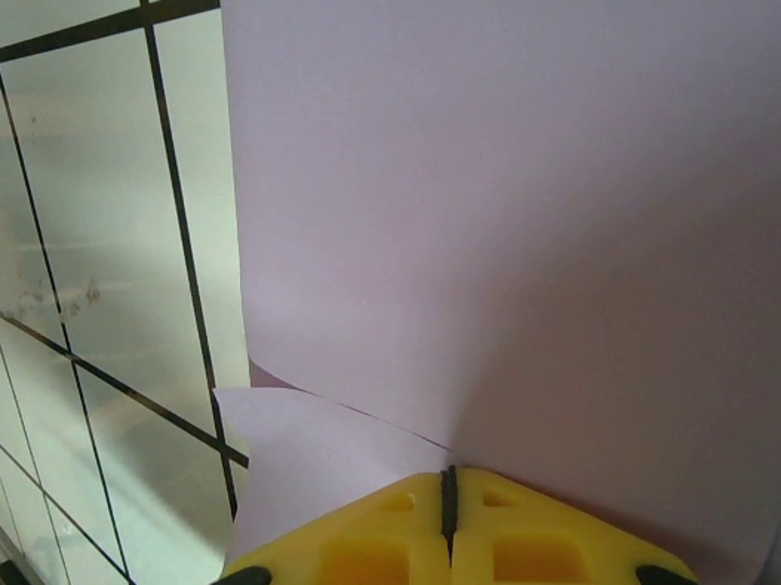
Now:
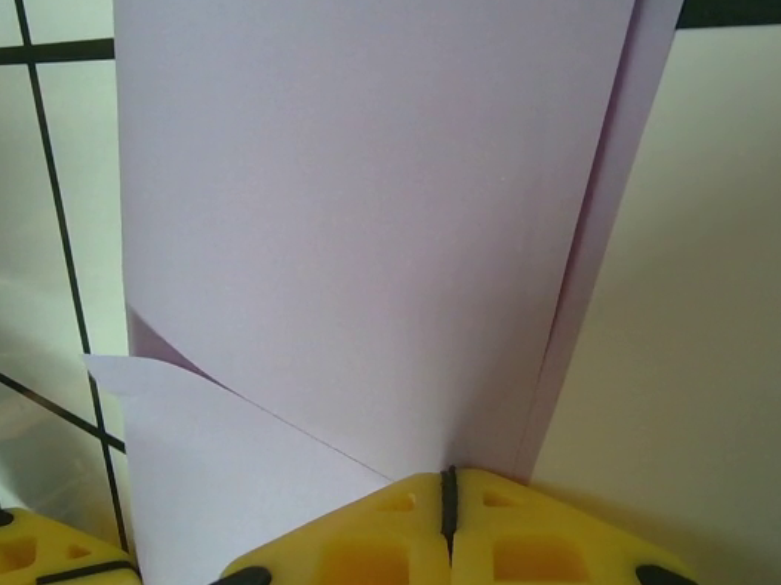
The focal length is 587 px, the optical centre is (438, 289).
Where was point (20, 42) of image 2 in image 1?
[136, 2]
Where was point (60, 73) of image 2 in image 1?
[180, 31]
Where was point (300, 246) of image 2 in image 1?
[496, 212]
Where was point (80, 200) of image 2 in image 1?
[202, 180]
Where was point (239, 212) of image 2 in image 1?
[407, 174]
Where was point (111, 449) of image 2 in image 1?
[232, 463]
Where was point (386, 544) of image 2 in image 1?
on the gripper
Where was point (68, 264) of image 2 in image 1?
[187, 255]
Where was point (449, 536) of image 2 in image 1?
on the gripper
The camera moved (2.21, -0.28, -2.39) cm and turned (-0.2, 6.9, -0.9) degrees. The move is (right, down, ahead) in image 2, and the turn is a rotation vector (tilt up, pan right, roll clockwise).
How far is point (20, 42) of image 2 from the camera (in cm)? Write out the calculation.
In image 1: (136, 2)
Lens distortion: small
With the camera's turn undone = (136, 2) rotated by (0.2, -6.9, 0.9) degrees = (45, -27)
Disparity in y = -27 - 42 = -69 px
Pixels from centre = -27 - 289 = -316 px
Depth = (focal length * move down - pixels from centre * move ahead) / disparity = (587 * (-0.28) - (-316) * (-2.39)) / (-69) = (-164.36 - 755.24) / (-69) = -919.6 / (-69) = 13.3 cm
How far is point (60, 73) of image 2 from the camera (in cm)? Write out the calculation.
In image 1: (180, 31)
Lens distortion: small
With the camera's turn undone = (180, 31) rotated by (0.2, -6.9, 0.9) degrees = (94, 7)
Disparity in y = 7 - 73 = -66 px
Pixels from centre = 7 - 289 = -282 px
Depth = (focal length * move down - pixels from centre * move ahead) / disparity = (587 * (-0.28) - (-282) * (-2.39)) / (-66) = (-164.36 - 673.98) / (-66) = -838.34 / (-66) = 12.7 cm
